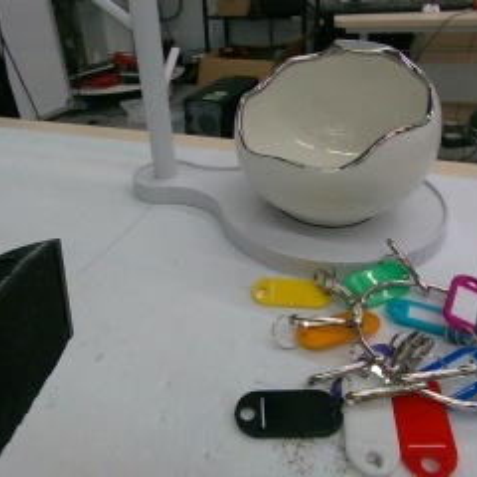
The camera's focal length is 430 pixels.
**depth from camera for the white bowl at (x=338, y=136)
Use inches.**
Depth: 13.1 inches.

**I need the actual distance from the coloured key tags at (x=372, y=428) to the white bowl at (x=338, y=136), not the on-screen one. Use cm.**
My estimate is 22.0 centimeters.

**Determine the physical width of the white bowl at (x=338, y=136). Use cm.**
Something like 12.3 centimeters.

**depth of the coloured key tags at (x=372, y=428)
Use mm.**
That's 182 millimeters.

